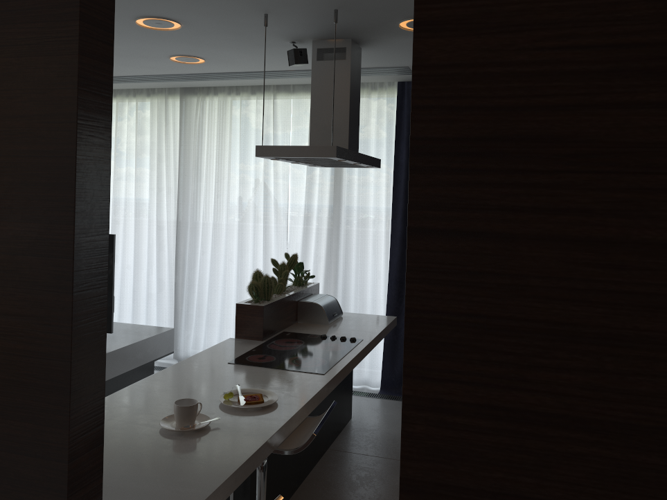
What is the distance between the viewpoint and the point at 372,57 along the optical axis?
13.3 feet

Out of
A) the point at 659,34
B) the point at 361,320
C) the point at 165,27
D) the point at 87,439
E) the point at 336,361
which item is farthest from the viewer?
the point at 361,320

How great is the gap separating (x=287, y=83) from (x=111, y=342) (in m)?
2.49

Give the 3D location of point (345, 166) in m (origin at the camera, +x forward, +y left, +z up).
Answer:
(4.03, -0.08, 0.55)

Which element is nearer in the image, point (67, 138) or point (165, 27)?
point (67, 138)

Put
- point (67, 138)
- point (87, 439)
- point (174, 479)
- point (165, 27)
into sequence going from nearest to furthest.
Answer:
point (67, 138)
point (87, 439)
point (174, 479)
point (165, 27)

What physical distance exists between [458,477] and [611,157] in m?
0.56

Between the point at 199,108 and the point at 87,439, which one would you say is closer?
the point at 87,439

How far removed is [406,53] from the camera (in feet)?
12.9

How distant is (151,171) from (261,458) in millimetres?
4152

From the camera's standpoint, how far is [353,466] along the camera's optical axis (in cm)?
376

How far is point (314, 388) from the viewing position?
9.01 ft

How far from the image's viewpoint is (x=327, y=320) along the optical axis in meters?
4.04

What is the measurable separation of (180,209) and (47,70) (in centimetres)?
452

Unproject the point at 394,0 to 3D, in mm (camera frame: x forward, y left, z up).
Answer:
(2846, -292, 1194)

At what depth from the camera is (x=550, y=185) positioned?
937 millimetres

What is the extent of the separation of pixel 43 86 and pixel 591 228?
1.04 meters

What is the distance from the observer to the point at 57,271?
1214mm

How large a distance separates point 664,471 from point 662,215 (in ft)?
1.23

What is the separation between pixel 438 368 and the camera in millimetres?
1010

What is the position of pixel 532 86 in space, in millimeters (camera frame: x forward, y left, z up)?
(932, -309, 254)

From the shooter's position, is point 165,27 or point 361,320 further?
point 361,320

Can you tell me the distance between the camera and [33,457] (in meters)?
1.26
